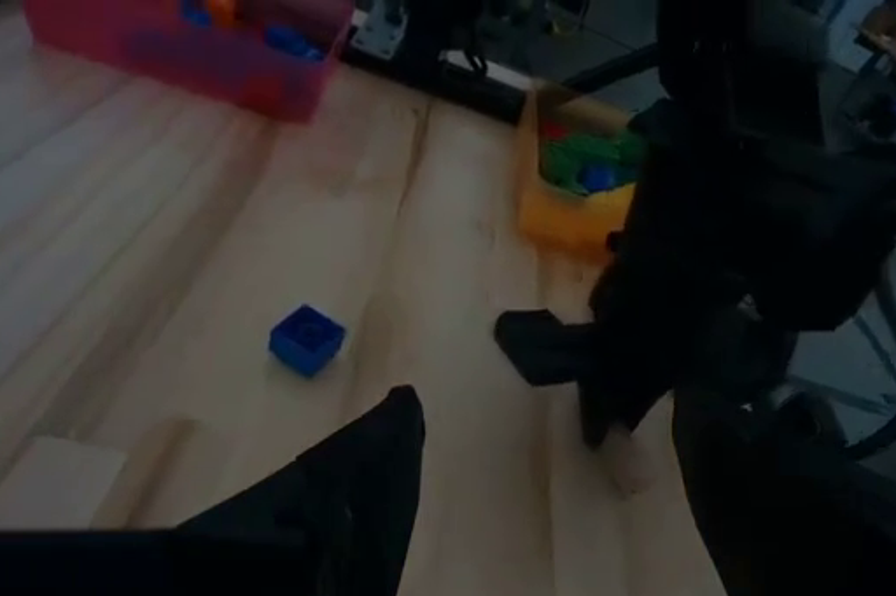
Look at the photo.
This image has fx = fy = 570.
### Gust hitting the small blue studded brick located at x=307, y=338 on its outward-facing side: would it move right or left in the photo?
right

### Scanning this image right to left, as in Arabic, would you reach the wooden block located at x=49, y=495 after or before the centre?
after

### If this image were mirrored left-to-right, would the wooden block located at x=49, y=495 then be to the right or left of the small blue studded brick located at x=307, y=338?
right

